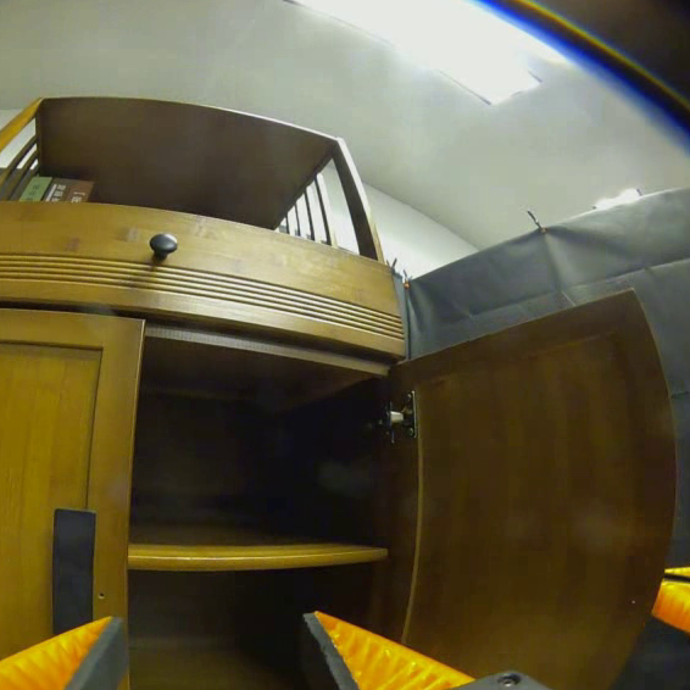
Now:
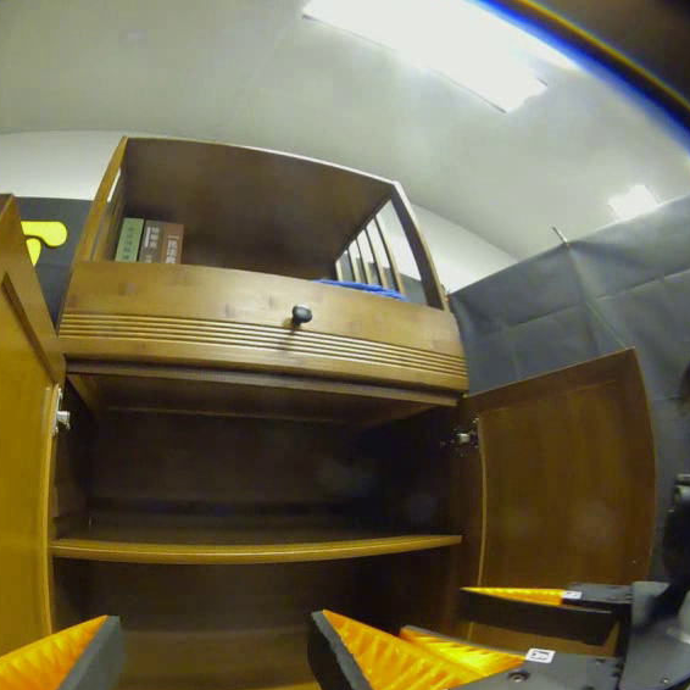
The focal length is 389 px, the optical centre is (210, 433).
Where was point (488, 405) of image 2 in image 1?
[428, 373]
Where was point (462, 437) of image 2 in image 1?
[394, 416]
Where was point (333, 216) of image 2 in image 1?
[268, 177]
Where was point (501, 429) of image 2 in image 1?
[446, 405]
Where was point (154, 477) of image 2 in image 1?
hidden
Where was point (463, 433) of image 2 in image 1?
[395, 411]
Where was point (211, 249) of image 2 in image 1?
hidden
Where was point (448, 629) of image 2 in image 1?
hidden
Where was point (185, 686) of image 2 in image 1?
out of view
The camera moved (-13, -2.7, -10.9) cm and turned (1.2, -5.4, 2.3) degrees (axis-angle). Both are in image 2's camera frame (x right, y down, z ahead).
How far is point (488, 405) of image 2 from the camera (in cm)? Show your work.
In image 1: (428, 373)
Lens distortion: too large to triangulate
Depth ≈ 44.2 cm
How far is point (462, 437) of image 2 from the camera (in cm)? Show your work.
In image 1: (394, 416)
Lens distortion: too large to triangulate
Depth ≈ 47.7 cm
